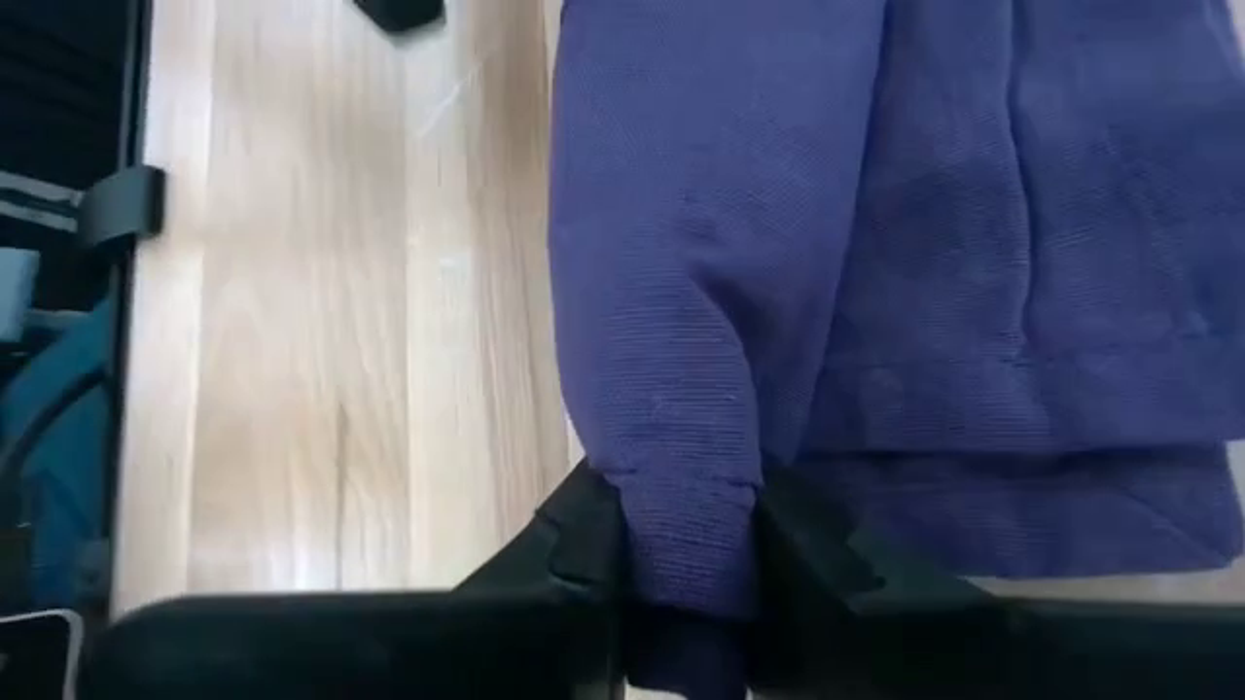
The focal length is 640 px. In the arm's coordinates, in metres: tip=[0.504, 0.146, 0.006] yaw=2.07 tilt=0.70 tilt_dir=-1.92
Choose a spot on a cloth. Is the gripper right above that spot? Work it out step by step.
Cloth: at (897, 216)
Spot straight below the gripper: (691, 460)
Gap right in the image: about 0.036 m
Gap up in the image: about 0.039 m
Image right, in the arm's axes = (cos(yaw), sin(yaw)) = (cos(2.07), sin(2.07)) = (-0.479, 0.878)
Image up, in the arm's axes = (-sin(yaw), cos(yaw)) = (-0.878, -0.479)
Move = gap right * image right + gap up * image up = 0.036 * (-0.479, 0.878) + 0.039 * (-0.878, -0.479) = (-0.051, 0.013) m
Target = tip + move = (0.504, 0.146) + (-0.051, 0.013) = (0.453, 0.159) m
Distance to move = sqrt((-0.051)^2 + 0.013^2) = 0.053 m
Lined up (within 0.02 m)? 0.053 >= 0.02, so no
